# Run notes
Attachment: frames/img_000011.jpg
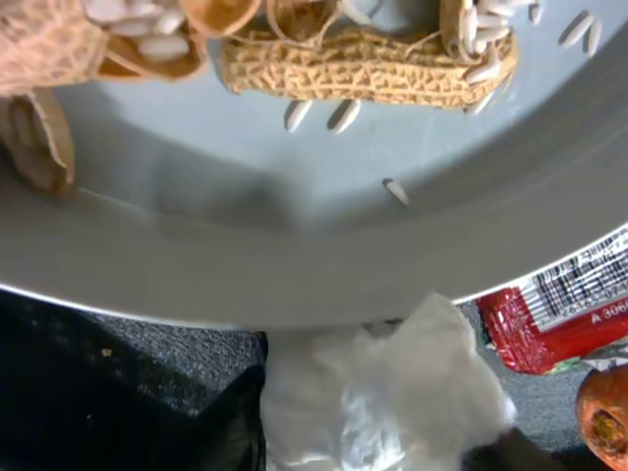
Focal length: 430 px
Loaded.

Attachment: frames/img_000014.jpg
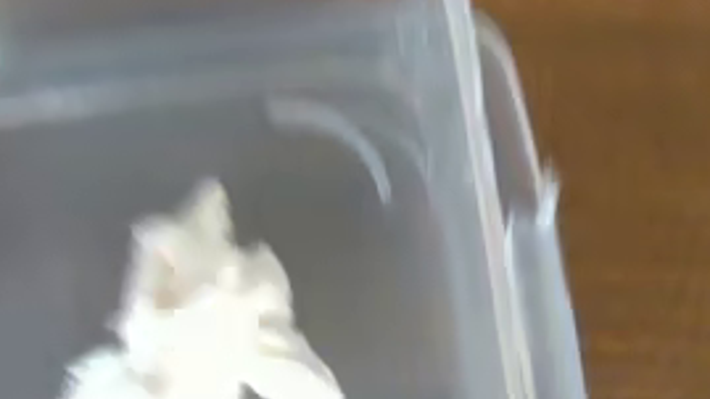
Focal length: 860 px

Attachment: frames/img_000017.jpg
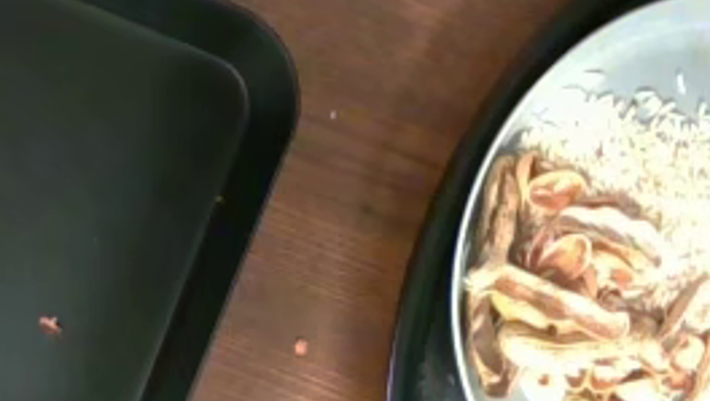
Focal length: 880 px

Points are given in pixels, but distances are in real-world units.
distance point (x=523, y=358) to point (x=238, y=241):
3.9 inches
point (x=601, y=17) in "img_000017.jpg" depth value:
11.1 inches
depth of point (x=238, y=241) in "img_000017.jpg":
10.3 inches
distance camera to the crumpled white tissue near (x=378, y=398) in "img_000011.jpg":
2.7 inches
